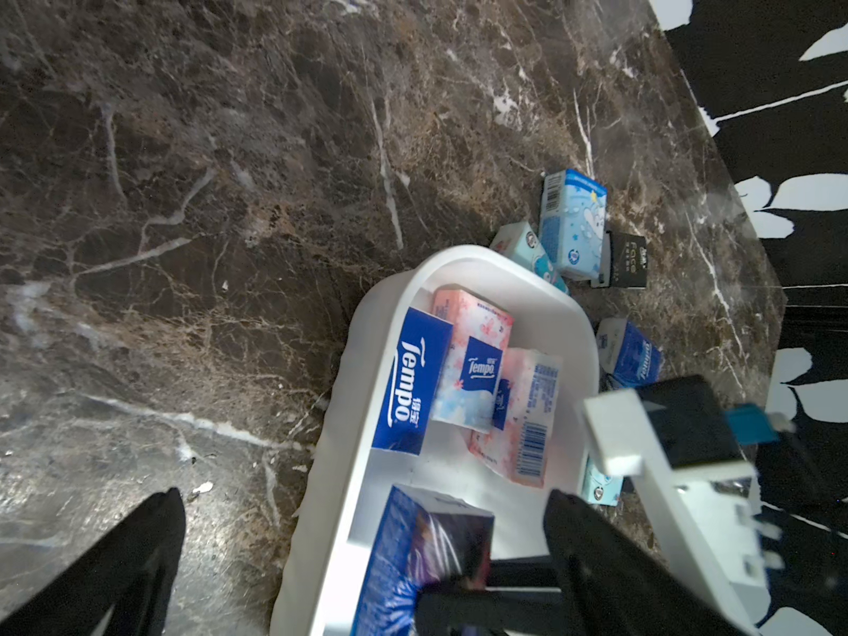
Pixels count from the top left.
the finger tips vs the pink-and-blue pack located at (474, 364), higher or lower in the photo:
lower
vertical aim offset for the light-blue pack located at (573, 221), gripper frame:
2 cm up
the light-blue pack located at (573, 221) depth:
27 cm
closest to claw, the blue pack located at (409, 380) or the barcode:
the blue pack
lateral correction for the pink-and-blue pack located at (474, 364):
right
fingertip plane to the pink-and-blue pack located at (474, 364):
11 cm
